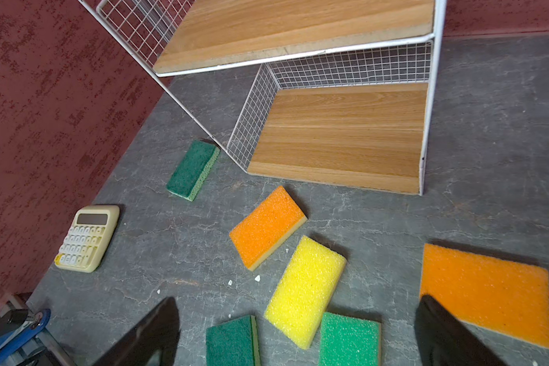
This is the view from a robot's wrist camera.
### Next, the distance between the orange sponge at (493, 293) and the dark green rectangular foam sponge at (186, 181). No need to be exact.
My estimate is 50 cm.

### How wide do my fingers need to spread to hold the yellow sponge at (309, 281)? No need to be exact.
Around 7 cm across.

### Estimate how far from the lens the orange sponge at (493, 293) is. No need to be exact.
Depth: 28 cm.

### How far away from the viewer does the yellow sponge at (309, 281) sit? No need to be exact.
I'd say 35 cm.

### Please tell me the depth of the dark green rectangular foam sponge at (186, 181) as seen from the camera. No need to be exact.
Somewhere near 53 cm.

